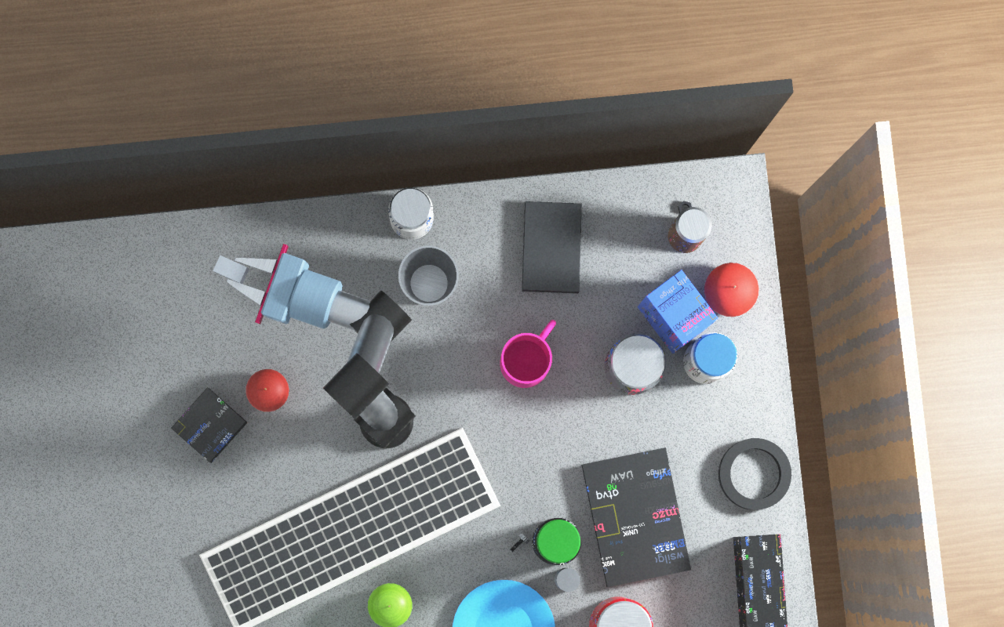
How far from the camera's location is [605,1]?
173.45 inches

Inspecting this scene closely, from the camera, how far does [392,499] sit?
3.623m

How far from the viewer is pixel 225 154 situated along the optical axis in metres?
3.462

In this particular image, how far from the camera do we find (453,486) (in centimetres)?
362.4

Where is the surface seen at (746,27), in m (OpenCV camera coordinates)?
(0.442, -0.519, 4.407)

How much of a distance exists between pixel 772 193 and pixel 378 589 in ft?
3.986

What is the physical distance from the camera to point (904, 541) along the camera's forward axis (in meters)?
3.677

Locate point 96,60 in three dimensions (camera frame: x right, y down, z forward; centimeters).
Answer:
(-72.8, -45.5, 437.5)

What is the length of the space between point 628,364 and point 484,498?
300 mm

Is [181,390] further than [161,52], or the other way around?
[161,52]

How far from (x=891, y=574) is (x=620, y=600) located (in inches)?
21.35

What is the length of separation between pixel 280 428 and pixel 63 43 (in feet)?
3.563

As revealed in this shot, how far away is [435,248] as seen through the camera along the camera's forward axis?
3562mm

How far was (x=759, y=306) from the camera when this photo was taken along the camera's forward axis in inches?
144.72

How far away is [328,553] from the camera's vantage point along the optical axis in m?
3.610

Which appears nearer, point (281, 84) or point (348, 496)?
point (348, 496)
